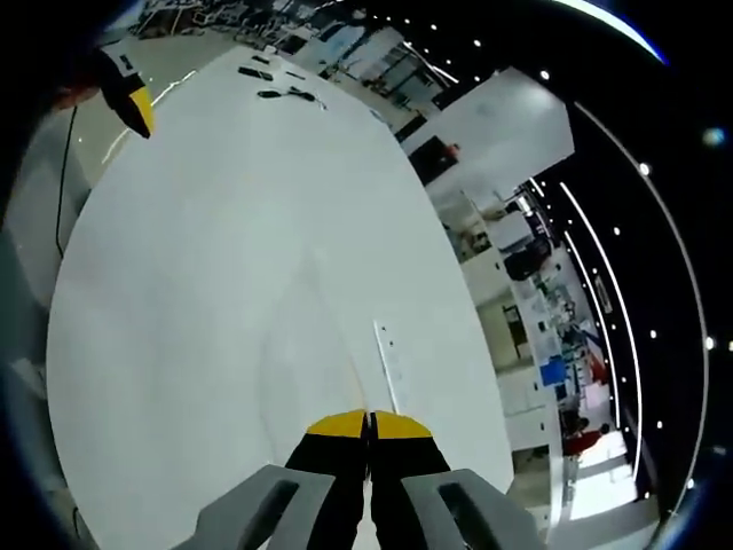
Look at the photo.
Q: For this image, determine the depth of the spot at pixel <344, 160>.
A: Around 71.0 centimetres.
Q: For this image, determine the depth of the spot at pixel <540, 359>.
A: Around 193.8 centimetres.
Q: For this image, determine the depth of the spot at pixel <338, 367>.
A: Around 39.0 centimetres.
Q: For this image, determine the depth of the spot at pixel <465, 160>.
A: Around 229.1 centimetres.
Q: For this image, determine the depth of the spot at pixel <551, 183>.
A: Around 412.4 centimetres.
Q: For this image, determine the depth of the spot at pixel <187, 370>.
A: Around 22.7 centimetres.
